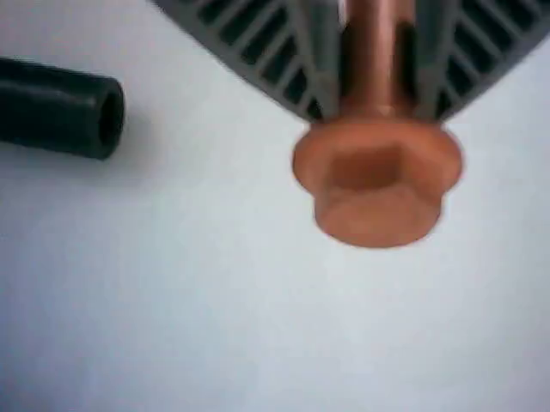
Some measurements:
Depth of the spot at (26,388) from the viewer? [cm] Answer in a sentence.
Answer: The camera sees the spot at (26,388) at a depth of 24.8 cm.
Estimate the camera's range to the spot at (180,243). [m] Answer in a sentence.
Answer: The spot at (180,243) is at a depth of 0.205 m.
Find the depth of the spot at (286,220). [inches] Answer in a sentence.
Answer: In this image, the depth of the spot at (286,220) is roughly 7.8 in.
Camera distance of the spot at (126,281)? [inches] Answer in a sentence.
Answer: Seen from the camera, the spot at (126,281) lies at a depth of 8.4 in.
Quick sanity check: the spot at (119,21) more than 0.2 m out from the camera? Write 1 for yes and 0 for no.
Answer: 0
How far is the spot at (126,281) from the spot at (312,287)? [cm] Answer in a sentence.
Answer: The estimated distance from the spot at (312,287) to the spot at (126,281) is 10.2 cm.
